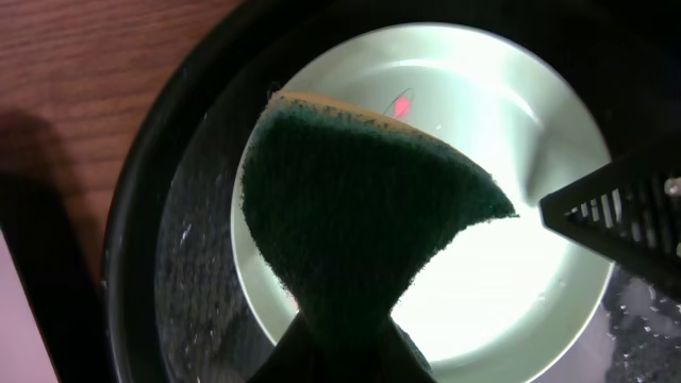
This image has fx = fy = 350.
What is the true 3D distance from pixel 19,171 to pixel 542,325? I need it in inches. Just about 11.4 in.
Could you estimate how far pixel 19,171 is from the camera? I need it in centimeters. Somewhere near 18.0 cm.
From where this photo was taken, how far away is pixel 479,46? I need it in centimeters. 17.7 cm, roughly.
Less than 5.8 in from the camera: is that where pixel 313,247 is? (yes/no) Yes.
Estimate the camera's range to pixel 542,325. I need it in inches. It's roughly 7.3 in from the lens.
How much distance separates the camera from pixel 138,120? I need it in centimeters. It's about 18.2 cm away.
